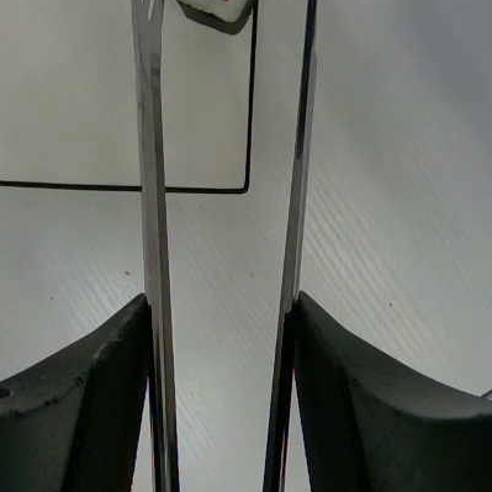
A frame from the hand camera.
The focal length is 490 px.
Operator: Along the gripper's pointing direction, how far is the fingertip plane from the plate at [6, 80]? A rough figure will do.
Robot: It's 19 centimeters.
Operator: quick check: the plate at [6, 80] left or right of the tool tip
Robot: I'd say left.
